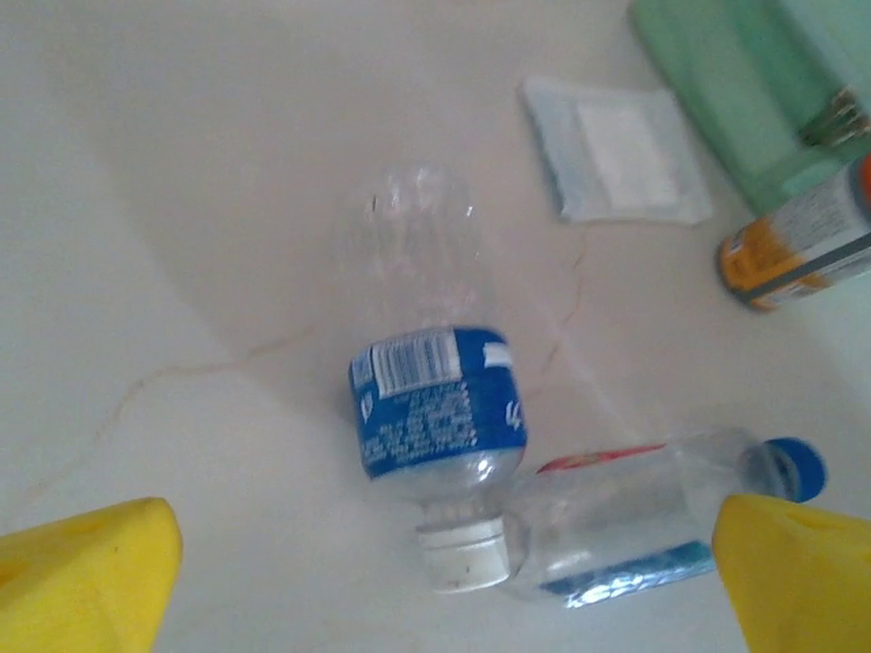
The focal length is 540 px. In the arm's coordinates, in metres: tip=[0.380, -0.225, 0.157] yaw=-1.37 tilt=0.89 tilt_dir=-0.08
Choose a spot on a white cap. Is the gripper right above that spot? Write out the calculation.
White cap: pixel (466, 557)
Where the gripper would land: (337, 540)
Error right in the picture ≈ 0.038 m
Error up in the picture ≈ -0.007 m
Picture right, in the arm's axes = (cos(yaw), sin(yaw)) = (cos(-1.37), sin(-1.37)) = (0.199, -0.980)
Picture up, in the arm's axes = (-sin(yaw), cos(yaw)) = (0.980, 0.199)
Move = error right * picture right + error up * picture up = 0.038 * (0.199, -0.980) + (-0.007) * (0.980, 0.199) = (0.001, -0.039) m
Target = tip + move = (0.380, -0.225) + (0.001, -0.039) = (0.381, -0.264) m
Distance to move = sqrt(0.001^2 + (-0.039)^2) = 0.039 m
Lined up (within 0.02 m)? 0.039 >= 0.02, so no
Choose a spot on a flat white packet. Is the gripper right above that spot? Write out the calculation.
Flat white packet: pixel (618, 143)
Where the gripper would land: (337, 540)
Error right in the picture ≈ 0.156 m
Error up in the picture ≈ 0.226 m
Picture right, in the arm's axes = (cos(yaw), sin(yaw)) = (cos(-1.37), sin(-1.37)) = (0.199, -0.980)
Picture up, in the arm's axes = (-sin(yaw), cos(yaw)) = (0.980, 0.199)
Move = error right * picture right + error up * picture up = 0.156 * (0.199, -0.980) + 0.226 * (0.980, 0.199) = (0.253, -0.108) m
Target = tip + move = (0.380, -0.225) + (0.253, -0.108) = (0.633, -0.333) m
Distance to move = sqrt(0.253^2 + (-0.108)^2) = 0.275 m
Lined up (within 0.02 m)? 0.275 >= 0.02, so no
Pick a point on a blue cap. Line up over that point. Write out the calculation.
Blue cap: pixel (799, 468)
Where the gripper would land: (337, 540)
Error right in the picture ≈ 0.202 m
Error up in the picture ≈ 0.027 m
Picture right, in the arm's axes = (cos(yaw), sin(yaw)) = (cos(-1.37), sin(-1.37)) = (0.199, -0.980)
Picture up, in the arm's axes = (-sin(yaw), cos(yaw)) = (0.980, 0.199)
Move = error right * picture right + error up * picture up = 0.202 * (0.199, -0.980) + 0.027 * (0.980, 0.199) = (0.067, -0.193) m
Target = tip + move = (0.380, -0.225) + (0.067, -0.193) = (0.447, -0.418) m
Distance to move = sqrt(0.067^2 + (-0.193)^2) = 0.204 m
Lined up already (within 0.02 m)? 0.204 >= 0.02, so no
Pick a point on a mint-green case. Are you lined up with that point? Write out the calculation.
Mint-green case: pixel (735, 82)
Where the gripper would land: (337, 540)
Error right in the picture ≈ 0.213 m
Error up in the picture ≈ 0.251 m
Picture right, in the arm's axes = (cos(yaw), sin(yaw)) = (cos(-1.37), sin(-1.37)) = (0.199, -0.980)
Picture up, in the arm's axes = (-sin(yaw), cos(yaw)) = (0.980, 0.199)
Move = error right * picture right + error up * picture up = 0.213 * (0.199, -0.980) + 0.251 * (0.980, 0.199) = (0.288, -0.159) m
Target = tip + move = (0.380, -0.225) + (0.288, -0.159) = (0.668, -0.384) m
Distance to move = sqrt(0.288^2 + (-0.159)^2) = 0.329 m
Lined up (within 0.02 m)? 0.329 >= 0.02, so no
